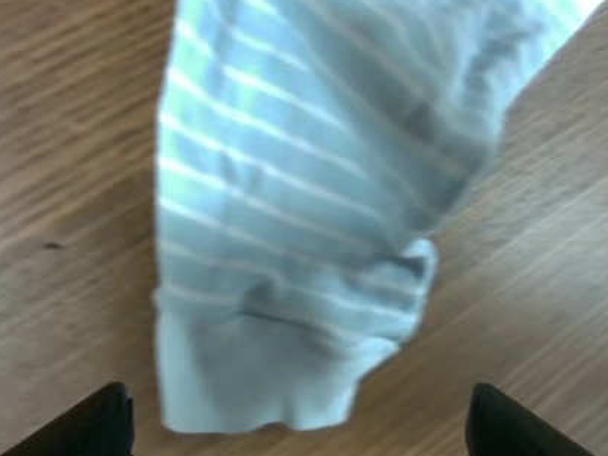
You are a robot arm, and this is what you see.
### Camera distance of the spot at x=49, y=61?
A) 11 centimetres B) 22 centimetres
A)

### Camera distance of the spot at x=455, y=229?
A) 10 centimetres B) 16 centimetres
B)

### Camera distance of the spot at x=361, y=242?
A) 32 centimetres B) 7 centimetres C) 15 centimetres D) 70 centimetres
C)

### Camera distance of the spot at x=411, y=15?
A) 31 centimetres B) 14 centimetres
B)

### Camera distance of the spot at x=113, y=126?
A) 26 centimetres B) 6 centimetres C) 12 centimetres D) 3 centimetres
C)

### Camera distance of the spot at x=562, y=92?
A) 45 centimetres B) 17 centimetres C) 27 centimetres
B)

